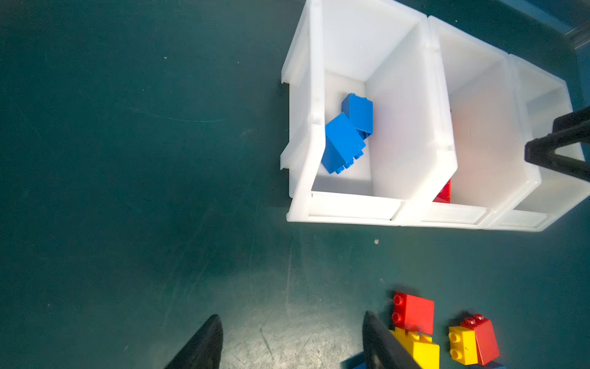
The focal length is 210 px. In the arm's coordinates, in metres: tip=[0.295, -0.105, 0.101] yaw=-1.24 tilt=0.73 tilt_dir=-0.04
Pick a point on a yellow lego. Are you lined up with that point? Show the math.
Yellow lego: at (462, 336)
Where the gripper would land, going straight down: (256, 279)
Gap right in the picture ≈ 0.227 m
Gap up in the picture ≈ -0.066 m
Picture right, in the arm's axes = (cos(yaw), sin(yaw)) = (cos(-1.24), sin(-1.24)) = (0.325, -0.946)
Picture up, in the arm's axes = (-sin(yaw), cos(yaw)) = (0.946, 0.325)
Move = gap right × picture right + gap up × picture up = 0.227 × (0.325, -0.946) + (-0.066) × (0.946, 0.325) = (0.011, -0.236) m
Goal = tip + move = (0.295, -0.105) + (0.011, -0.236) = (0.306, -0.341) m
Distance to move = √(0.011² + (-0.236)²) = 0.236 m
Lined up (within 0.02 m)? 0.236 ≥ 0.02, so no
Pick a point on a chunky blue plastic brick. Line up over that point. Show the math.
Chunky blue plastic brick: at (357, 106)
Where the gripper would land, going straight down: (256, 279)
Gap right in the picture ≈ 0.101 m
Gap up in the picture ≈ 0.163 m
Picture right, in the arm's axes = (cos(yaw), sin(yaw)) = (cos(-1.24), sin(-1.24)) = (0.325, -0.946)
Picture up, in the arm's axes = (-sin(yaw), cos(yaw)) = (0.946, 0.325)
Move = gap right × picture right + gap up × picture up = 0.101 × (0.325, -0.946) + 0.163 × (0.946, 0.325) = (0.187, -0.043) m
Goal = tip + move = (0.295, -0.105) + (0.187, -0.043) = (0.482, -0.148) m
Distance to move = √(0.187² + (-0.043)²) = 0.192 m
Lined up before moving (within 0.02 m)? 0.192 ≥ 0.02, so no
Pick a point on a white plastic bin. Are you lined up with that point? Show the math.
White plastic bin: at (361, 49)
Where the gripper would land, going straight down: (256, 279)
Gap right in the picture ≈ 0.096 m
Gap up in the picture ≈ 0.213 m
Picture right, in the arm's axes = (cos(yaw), sin(yaw)) = (cos(-1.24), sin(-1.24)) = (0.325, -0.946)
Picture up, in the arm's axes = (-sin(yaw), cos(yaw)) = (0.946, 0.325)
Move = gap right × picture right + gap up × picture up = 0.096 × (0.325, -0.946) + 0.213 × (0.946, 0.325) = (0.233, -0.022) m
Goal = tip + move = (0.295, -0.105) + (0.233, -0.022) = (0.528, -0.127) m
Distance to move = √(0.233² + (-0.022)²) = 0.234 m
Lined up (within 0.02 m)? 0.234 ≥ 0.02, so no
